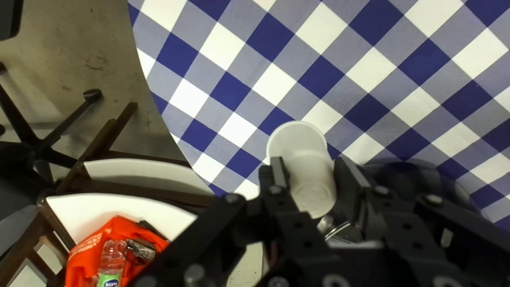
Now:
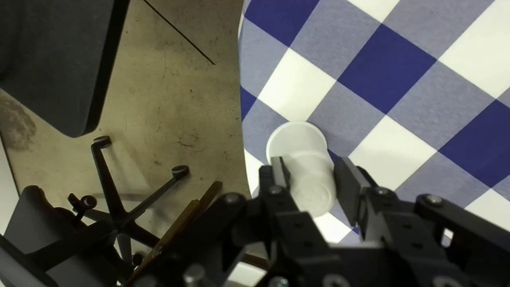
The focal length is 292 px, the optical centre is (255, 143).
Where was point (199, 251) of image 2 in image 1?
on the gripper
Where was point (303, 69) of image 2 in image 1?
out of view
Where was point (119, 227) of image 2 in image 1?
[36, 150]
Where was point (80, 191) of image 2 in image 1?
out of view
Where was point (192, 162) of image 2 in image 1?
[104, 85]
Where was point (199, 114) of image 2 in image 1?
[104, 35]
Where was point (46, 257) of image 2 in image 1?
out of view
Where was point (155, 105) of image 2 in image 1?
[52, 25]
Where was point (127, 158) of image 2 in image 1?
[29, 85]
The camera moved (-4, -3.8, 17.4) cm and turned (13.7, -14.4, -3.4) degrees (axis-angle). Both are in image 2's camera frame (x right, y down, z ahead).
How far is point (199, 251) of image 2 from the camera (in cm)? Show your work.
Same point in image 1: it moves with the camera, so can't triangulate
Depth by eye ≈ 9.2 cm
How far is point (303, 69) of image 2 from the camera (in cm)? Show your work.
Same point in image 1: out of view, so can't triangulate
Depth by eye ≈ 21.3 cm
